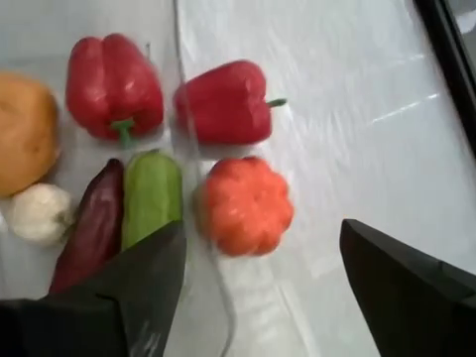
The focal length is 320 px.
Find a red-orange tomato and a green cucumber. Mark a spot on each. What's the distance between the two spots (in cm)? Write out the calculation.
Red-orange tomato: at (245, 206), depth ≈ 23.2 cm
Green cucumber: at (151, 193), depth ≈ 23.9 cm
Gap in the image plane ≈ 7.0 cm
Depth gap = 23.9 − 23.2 = 0.7 cm
Straight-line distance = √(gap in the image plane² + depth gap²) = √(7.0² + 0.7²) = 7.0 cm
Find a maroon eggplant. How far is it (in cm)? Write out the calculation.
Pixel: (91, 230)
Opposite edges: (75, 222), (120, 241)
Size in pixels = √((120 − 75)² + (241 − 222)²) = 49 px
True size ≈ 3.4 cm
Distance from the camera = focal length × true size ÷ size in pixels = 320 × 3.4 ÷ 49 = 22.2 cm
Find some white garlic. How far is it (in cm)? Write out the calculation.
Pixel: (38, 212)
Opposite edges: (27, 240), (55, 185)
Size in pixels = √((55 − 27)² + (240 − 185)²) = 62 px
True size ≈ 4.3 cm
Distance from the camera = focal length × true size ÷ size in pixels = 320 × 4.3 ÷ 62 = 22.2 cm
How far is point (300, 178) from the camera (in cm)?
31.5
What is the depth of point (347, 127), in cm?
33.3
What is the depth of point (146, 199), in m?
0.239
